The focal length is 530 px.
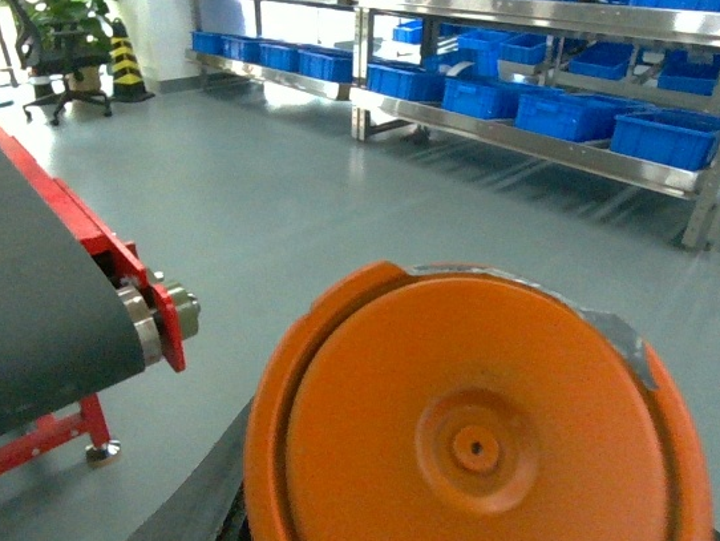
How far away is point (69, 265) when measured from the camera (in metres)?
0.55

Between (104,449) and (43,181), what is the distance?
795 mm

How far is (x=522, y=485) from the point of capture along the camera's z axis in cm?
7.1

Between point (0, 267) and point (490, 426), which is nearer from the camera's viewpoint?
point (490, 426)

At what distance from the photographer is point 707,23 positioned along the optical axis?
1.90 m

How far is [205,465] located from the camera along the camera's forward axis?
0.255 feet

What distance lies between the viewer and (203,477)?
7.6 cm

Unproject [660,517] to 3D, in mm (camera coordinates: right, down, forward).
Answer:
(38, 31, 68)

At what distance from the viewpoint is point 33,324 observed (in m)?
0.47

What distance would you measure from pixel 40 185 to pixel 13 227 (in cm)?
13.8

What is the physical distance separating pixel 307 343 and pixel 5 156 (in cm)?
93.7

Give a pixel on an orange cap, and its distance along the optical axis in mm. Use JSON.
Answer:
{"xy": [481, 448], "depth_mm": 72}

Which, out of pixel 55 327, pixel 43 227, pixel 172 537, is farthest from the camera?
pixel 43 227

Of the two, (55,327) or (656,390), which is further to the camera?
(55,327)

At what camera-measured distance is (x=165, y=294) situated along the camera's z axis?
0.51m

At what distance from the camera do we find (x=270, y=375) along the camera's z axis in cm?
7.4

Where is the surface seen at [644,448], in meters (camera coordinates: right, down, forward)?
(0.037, 0.023, 0.070)
